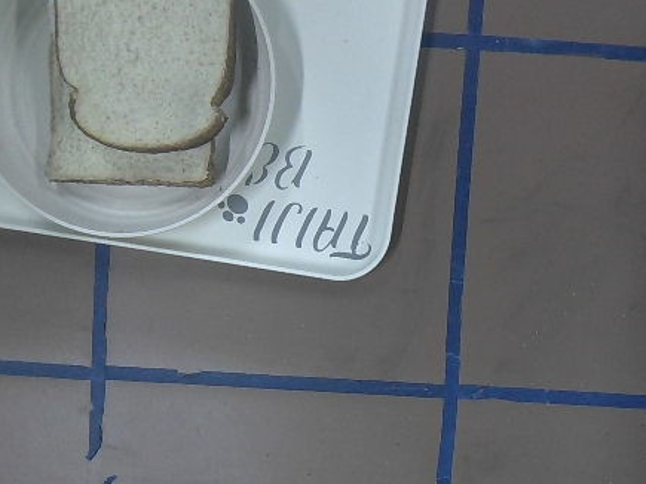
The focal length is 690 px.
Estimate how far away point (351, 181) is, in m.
0.471
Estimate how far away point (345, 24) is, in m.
0.463
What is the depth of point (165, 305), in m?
0.475
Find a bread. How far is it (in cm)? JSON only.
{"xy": [143, 52], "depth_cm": 42.0}
